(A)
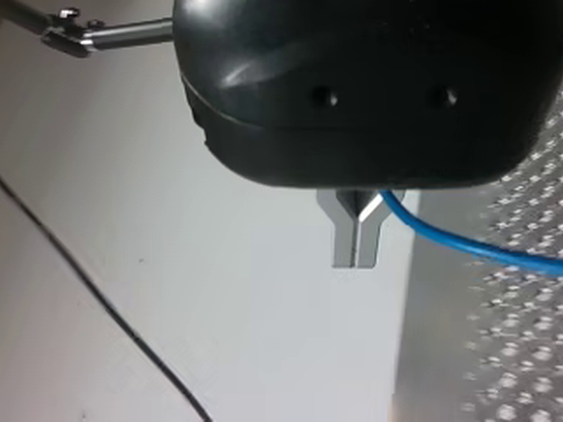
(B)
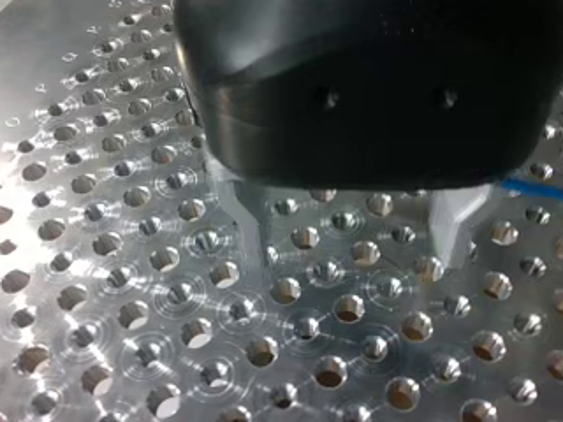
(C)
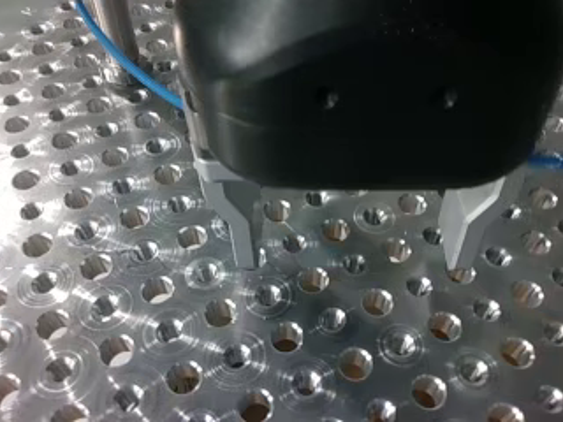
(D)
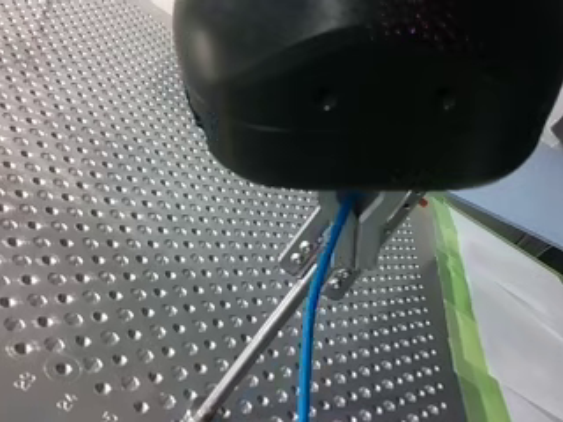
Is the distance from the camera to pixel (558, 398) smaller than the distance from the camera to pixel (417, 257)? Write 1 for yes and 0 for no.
1

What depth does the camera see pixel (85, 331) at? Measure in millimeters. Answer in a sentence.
As far as I can tell, pixel (85, 331) is 278 mm from the camera.

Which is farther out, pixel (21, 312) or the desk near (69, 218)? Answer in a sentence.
Between pixel (21, 312) and the desk near (69, 218), the object deeper in the scene is the desk near (69, 218).

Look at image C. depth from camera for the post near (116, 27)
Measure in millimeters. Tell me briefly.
The post near (116, 27) sits 195 mm from the camera.

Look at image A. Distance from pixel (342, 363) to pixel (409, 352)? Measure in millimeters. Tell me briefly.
The distance from pixel (409, 352) to pixel (342, 363) is 51 mm.

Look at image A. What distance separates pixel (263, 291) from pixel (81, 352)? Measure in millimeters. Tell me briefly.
Between pixel (263, 291) and pixel (81, 352), the distance is 182 mm.

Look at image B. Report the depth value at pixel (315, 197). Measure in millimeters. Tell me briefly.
The camera is separated from pixel (315, 197) by 181 mm.

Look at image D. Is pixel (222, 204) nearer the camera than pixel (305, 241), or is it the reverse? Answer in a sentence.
In the comparison between pixel (222, 204) and pixel (305, 241), the closer to the camera is pixel (305, 241).

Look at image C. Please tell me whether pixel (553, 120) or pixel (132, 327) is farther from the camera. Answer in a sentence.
Of pixel (553, 120) and pixel (132, 327), the one farther from the camera is pixel (553, 120).

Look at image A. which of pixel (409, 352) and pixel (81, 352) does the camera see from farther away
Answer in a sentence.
Comparing how far pixel (409, 352) and pixel (81, 352) are from the camera, the farther is pixel (81, 352).

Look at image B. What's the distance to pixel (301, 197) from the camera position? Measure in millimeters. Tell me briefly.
The camera is separated from pixel (301, 197) by 182 mm.

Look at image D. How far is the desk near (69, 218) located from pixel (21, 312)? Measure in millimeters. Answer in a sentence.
The actual distance between the desk near (69, 218) and pixel (21, 312) is close to 85 mm.

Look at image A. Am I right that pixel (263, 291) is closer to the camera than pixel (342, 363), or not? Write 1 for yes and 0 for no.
0

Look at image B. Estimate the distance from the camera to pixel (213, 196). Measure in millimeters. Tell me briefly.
The depth at pixel (213, 196) is 185 mm.

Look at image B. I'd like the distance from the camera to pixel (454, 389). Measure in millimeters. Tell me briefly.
In camera coordinates, pixel (454, 389) has a depth of 140 mm.

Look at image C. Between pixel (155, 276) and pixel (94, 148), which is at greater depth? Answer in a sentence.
Ranking pixel (155, 276) and pixel (94, 148) by depth, the farther comes out as pixel (94, 148).

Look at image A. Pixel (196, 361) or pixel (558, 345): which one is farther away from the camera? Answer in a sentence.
Checking pixel (196, 361) against pixel (558, 345), the farther from the camera turns out to be pixel (196, 361).

